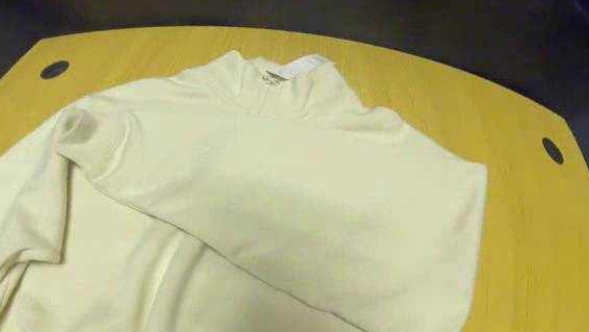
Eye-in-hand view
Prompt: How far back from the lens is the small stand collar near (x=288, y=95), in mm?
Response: 413 mm.

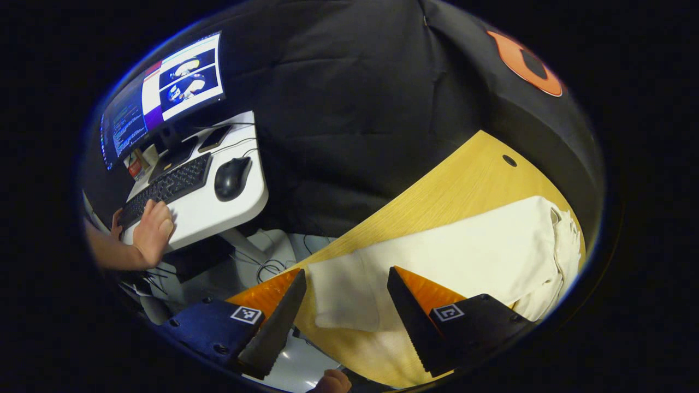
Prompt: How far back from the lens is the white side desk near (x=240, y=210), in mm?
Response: 217 mm.

